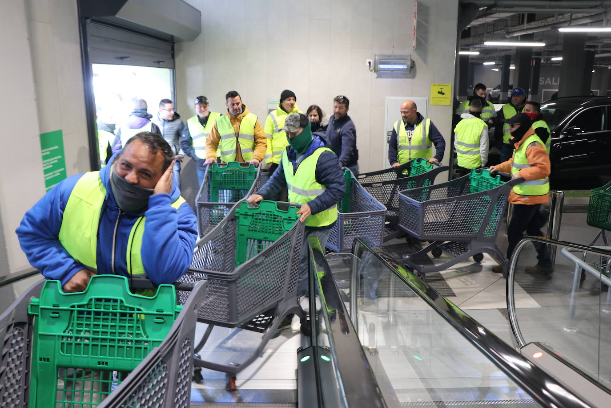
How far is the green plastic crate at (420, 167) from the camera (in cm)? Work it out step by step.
Endpoints: (410, 166), (433, 166)
True size ≈ 29.2 cm
Apparent size = 433 - 410 = 23 px
Focal length ≈ 500 px
Depth = focal length × true size / apparent size = 500 × 29.2 / 23 = 634.8 cm
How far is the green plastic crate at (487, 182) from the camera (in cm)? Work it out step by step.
Endpoints: (469, 189), (505, 182)
True size ≈ 39.4 cm
Apparent size = √((505 - 469)² + (189 - 182)²) = 37 px
Depth = focal length × true size / apparent size = 500 × 39.4 / 37 = 532.4 cm
